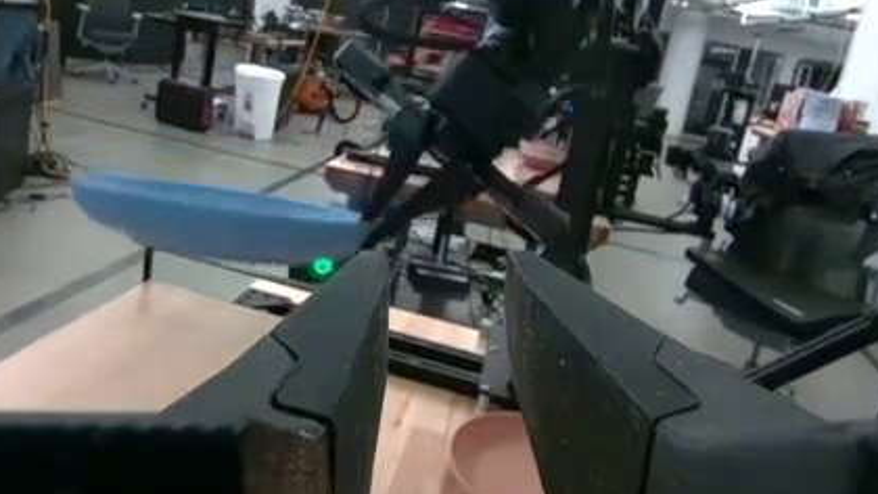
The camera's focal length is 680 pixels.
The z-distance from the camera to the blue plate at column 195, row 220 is 38.1 cm.
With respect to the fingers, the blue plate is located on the left.
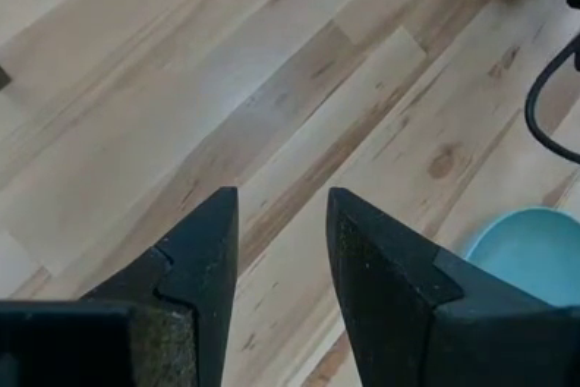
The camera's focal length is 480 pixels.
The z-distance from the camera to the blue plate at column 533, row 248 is 41.6 cm.
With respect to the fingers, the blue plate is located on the right.
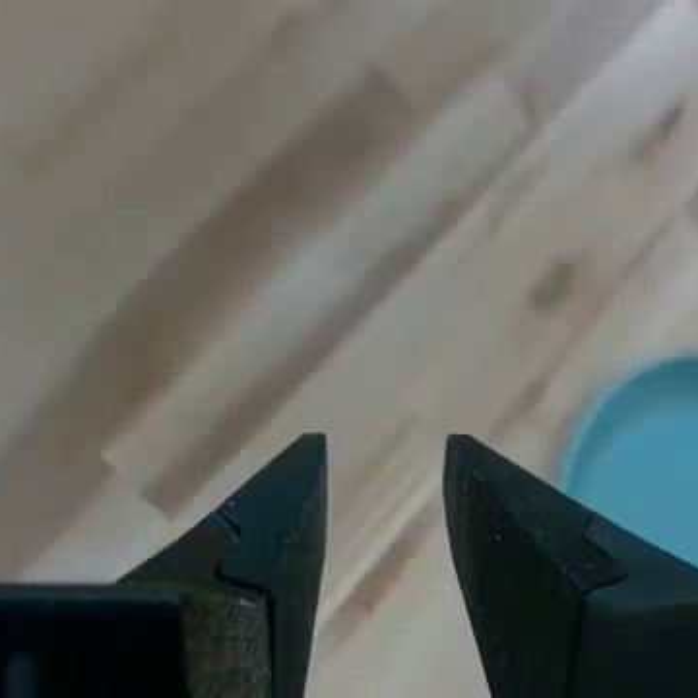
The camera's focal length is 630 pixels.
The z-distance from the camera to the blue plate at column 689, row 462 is 36.7 cm.
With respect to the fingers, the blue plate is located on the right.
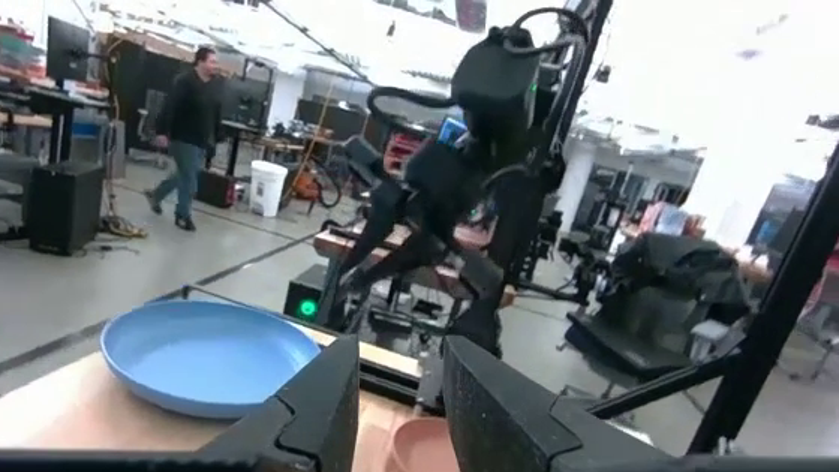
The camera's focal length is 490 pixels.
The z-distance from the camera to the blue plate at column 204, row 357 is 45.0 cm.
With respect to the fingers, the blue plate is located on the left.
